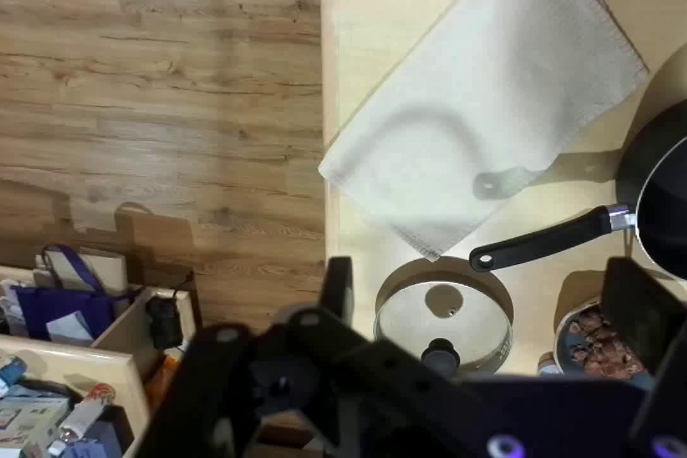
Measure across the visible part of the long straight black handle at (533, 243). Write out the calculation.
Actual size ≈ 16.7 cm
Edges: (471, 265), (610, 218)
Apparent size = sqrt((610 - 471)^2 + (265 - 218)^2) = 147 px
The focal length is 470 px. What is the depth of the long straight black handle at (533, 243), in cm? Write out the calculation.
Depth = focal length * actual size / apparent size = 470 * 16.7 / 147 = 53.4 cm
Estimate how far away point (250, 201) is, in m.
1.571
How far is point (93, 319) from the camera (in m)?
1.545
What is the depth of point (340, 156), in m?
0.596
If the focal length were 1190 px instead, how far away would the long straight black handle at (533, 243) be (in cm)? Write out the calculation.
Depth = focal length * actual size / apparent size = 1190 * 16.7 / 147 = 135.2 cm
